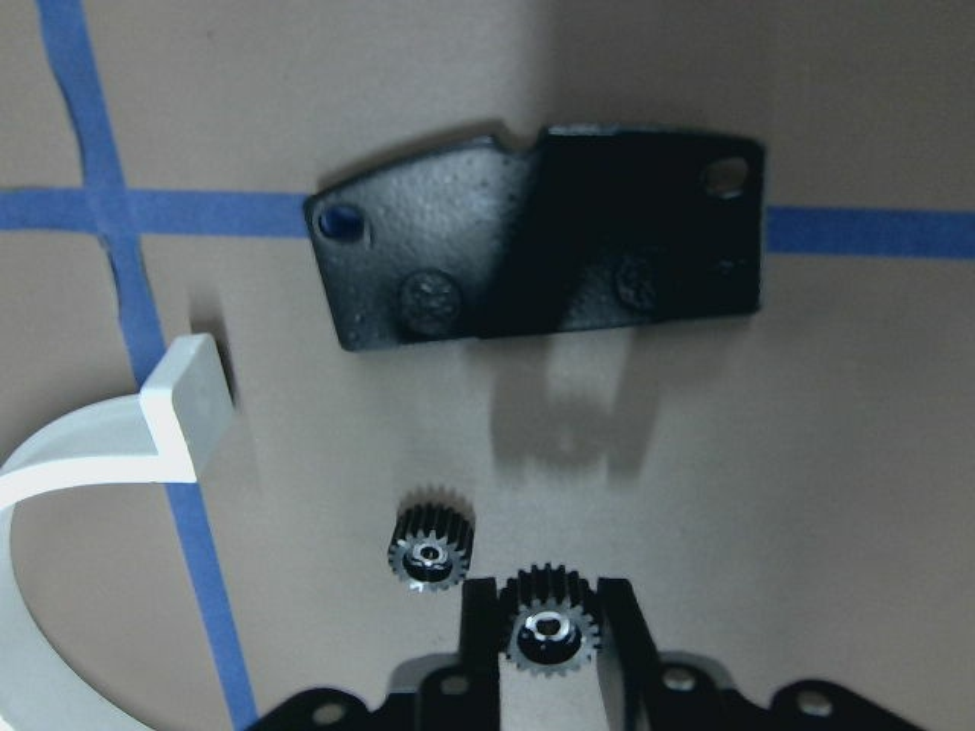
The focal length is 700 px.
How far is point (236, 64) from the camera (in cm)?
13.6
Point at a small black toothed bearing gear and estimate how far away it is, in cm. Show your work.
Position in the image: (431, 544)
Edges: (423, 591), (438, 505)
Apparent size = sqrt((438 - 423)**2 + (591 - 505)**2) = 87 px
Real size ~ 2.4 cm
Depth = focal length * real size / apparent size = 700 * 2.4 / 87 = 19.3 cm
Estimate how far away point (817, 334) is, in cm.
15.5
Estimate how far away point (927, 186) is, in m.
0.138
